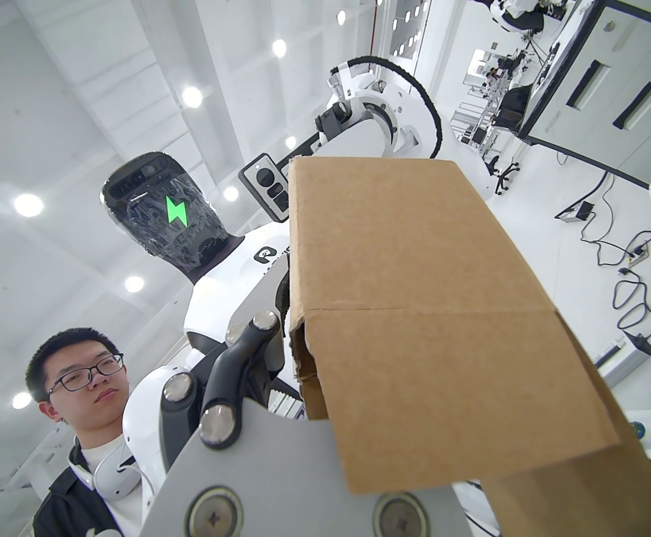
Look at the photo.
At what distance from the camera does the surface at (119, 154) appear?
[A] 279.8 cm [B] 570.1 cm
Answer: A
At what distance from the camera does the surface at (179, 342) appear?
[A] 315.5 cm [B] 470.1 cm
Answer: B
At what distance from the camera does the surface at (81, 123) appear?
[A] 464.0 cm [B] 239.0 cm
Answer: B
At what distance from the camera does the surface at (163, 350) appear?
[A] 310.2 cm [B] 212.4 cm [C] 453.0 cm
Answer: C
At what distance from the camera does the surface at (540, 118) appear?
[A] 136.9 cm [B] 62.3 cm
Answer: B
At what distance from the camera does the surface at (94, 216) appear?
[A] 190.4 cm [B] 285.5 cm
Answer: B
